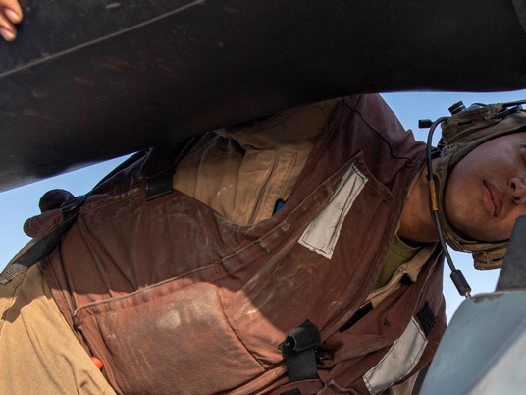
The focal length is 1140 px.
Q: If I'm looking through this camera, how far away is the brown flotation vest? Use feet.
A: 4.5ft.
